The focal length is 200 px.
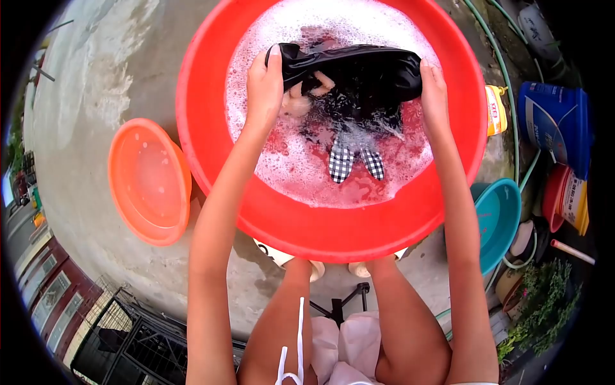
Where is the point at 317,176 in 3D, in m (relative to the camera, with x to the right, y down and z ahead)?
(0.029, -0.030, 0.417)

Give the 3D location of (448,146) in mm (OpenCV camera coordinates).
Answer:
(203, -61, 217)

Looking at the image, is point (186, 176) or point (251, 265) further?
point (251, 265)

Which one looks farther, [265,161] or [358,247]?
[265,161]

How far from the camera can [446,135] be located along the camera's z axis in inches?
8.49

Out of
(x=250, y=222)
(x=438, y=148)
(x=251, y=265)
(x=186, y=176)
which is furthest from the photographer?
(x=251, y=265)

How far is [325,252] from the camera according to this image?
1.119ft

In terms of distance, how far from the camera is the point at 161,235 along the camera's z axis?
0.464 metres

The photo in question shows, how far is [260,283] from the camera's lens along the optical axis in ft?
2.002

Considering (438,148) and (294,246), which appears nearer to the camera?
(438,148)

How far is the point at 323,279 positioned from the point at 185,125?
0.566m

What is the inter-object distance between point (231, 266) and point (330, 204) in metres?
0.399

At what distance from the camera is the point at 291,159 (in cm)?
41.2

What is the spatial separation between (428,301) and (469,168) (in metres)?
0.649

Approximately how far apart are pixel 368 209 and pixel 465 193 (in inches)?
9.18

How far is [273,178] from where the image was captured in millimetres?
429

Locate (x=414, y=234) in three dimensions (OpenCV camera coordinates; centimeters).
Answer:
(21.0, 8.3, 32.3)

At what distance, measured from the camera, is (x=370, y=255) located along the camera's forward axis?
33.6 cm

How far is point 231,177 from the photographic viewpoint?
0.756 feet

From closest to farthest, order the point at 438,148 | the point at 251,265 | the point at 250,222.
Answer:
1. the point at 438,148
2. the point at 250,222
3. the point at 251,265

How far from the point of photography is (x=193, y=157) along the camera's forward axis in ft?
0.979

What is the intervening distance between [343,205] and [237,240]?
0.329 metres

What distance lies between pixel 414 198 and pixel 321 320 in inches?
13.10
